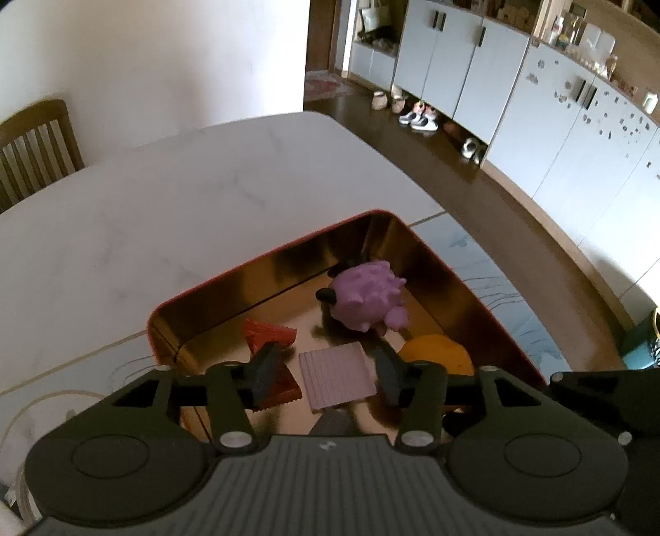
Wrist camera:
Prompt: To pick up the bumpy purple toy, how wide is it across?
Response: Roughly 1.8 in.

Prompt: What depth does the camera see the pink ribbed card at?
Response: Roughly 7.6 in.

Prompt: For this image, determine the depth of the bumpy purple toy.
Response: Roughly 7.3 in.

